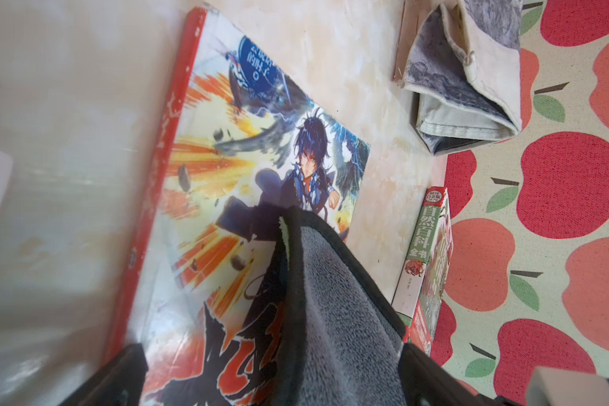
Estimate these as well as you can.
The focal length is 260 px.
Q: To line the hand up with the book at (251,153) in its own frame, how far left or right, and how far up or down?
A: 0.4 in to the left; 2.0 in up
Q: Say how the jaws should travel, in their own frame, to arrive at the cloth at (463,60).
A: 6.7 in to the right; 3.6 in up; 7.9 in forward
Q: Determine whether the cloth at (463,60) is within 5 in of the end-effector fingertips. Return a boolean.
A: false
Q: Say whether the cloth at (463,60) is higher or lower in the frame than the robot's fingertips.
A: higher
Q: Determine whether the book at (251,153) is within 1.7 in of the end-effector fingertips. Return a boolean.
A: false
